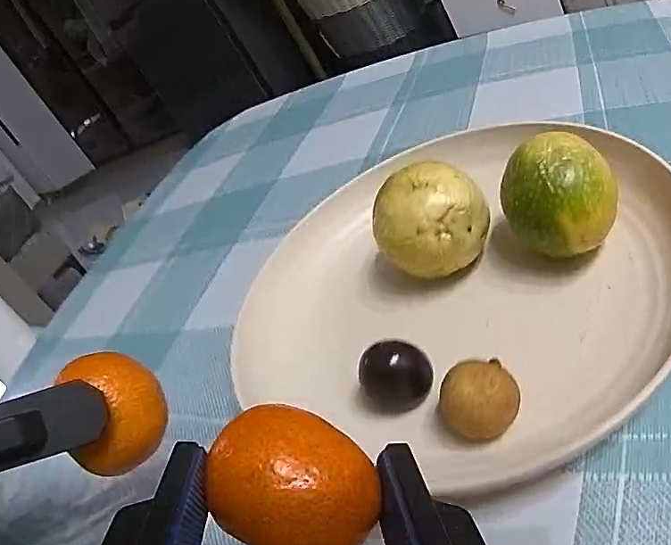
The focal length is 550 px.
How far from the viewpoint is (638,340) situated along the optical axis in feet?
0.558

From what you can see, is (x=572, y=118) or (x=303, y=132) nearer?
(x=572, y=118)

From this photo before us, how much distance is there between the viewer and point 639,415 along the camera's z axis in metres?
0.155

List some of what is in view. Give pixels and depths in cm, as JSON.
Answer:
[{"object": "green citrus", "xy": [557, 193], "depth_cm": 19.1}, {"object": "yellow guava", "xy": [431, 219], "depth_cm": 21.4}, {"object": "dark round fruit", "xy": [395, 376], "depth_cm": 18.9}, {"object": "small brown fruit", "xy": [479, 400], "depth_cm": 16.1}]

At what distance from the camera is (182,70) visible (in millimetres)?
2043

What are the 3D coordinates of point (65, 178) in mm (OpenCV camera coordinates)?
(-1595, -594, 2970)

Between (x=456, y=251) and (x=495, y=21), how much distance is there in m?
1.557

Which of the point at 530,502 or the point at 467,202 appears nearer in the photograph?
the point at 530,502

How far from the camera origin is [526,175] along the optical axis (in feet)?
0.652

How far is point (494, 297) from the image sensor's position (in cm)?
22.0

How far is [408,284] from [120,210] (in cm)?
206.4

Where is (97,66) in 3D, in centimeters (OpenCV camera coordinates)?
(-109.1, -99.9, 228.4)

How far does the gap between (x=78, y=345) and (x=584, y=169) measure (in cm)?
35.6

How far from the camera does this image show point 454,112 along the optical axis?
0.371 meters

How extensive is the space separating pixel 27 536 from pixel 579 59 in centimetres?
47.6

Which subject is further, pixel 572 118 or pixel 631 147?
pixel 572 118

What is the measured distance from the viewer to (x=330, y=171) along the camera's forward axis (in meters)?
0.389

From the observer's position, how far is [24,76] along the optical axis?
2.467 metres
